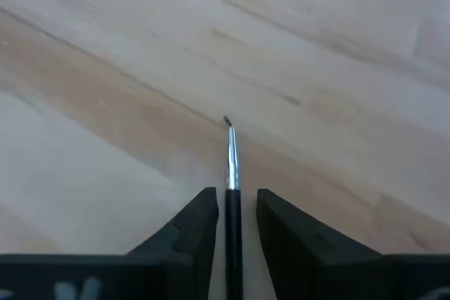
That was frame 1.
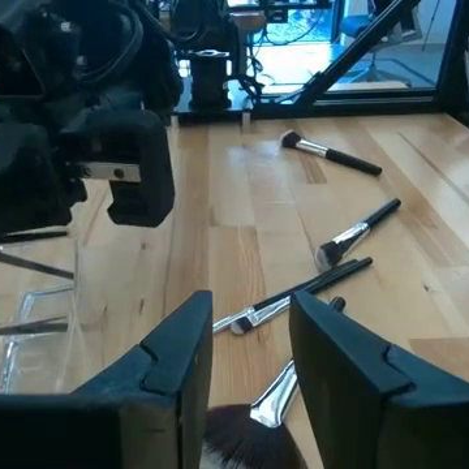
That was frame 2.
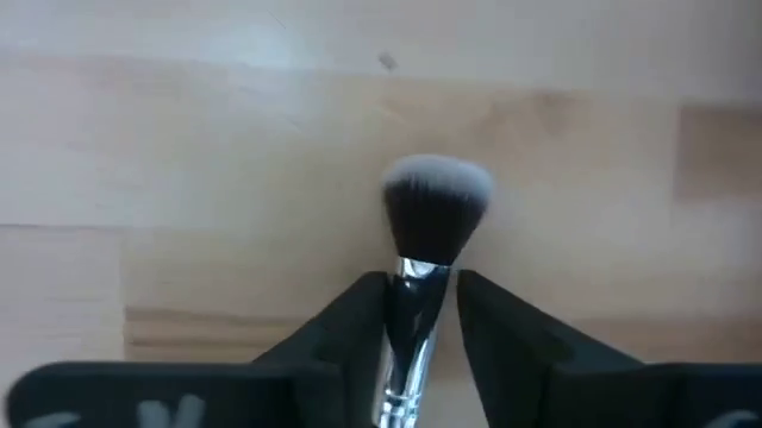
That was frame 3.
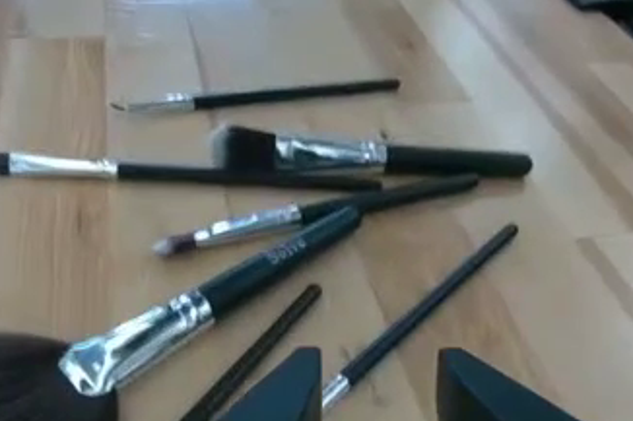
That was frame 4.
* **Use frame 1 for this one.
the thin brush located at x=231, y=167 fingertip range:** 1.3 centimetres
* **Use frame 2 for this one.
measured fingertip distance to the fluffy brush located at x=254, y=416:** 15.0 centimetres
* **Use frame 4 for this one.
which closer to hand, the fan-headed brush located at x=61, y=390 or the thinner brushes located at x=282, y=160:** the fan-headed brush
